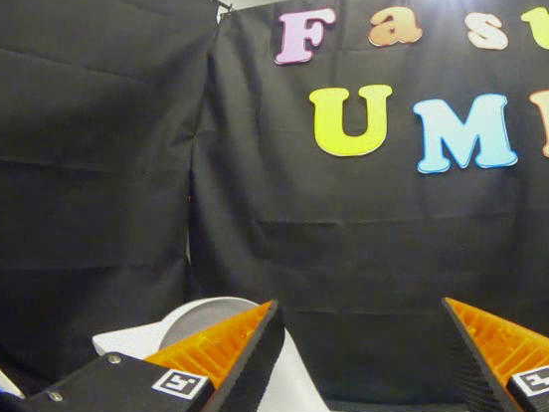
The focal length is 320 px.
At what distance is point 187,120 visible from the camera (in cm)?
136.7

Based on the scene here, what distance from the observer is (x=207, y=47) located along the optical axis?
1.452 metres

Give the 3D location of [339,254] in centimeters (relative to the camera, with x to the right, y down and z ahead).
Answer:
(22.9, 20.5, 114.7)

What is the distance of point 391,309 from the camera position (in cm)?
107.3

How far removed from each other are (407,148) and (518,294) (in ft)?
2.510

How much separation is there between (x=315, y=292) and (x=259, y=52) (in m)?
1.223

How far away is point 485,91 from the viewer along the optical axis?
924 mm

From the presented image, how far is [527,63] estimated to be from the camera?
836 mm

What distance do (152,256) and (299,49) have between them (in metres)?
1.188

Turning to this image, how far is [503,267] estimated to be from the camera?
90.3cm

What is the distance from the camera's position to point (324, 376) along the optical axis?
1.185 meters

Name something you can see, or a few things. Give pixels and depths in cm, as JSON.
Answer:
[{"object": "black cloth wall", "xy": [358, 245], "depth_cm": 112.0}]

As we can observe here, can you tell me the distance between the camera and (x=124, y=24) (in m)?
1.078

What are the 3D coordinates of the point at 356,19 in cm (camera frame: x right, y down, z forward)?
(32.3, -97.1, 119.3)

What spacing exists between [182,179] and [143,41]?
0.731 meters

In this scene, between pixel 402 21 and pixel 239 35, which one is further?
pixel 239 35

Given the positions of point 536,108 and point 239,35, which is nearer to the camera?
point 536,108
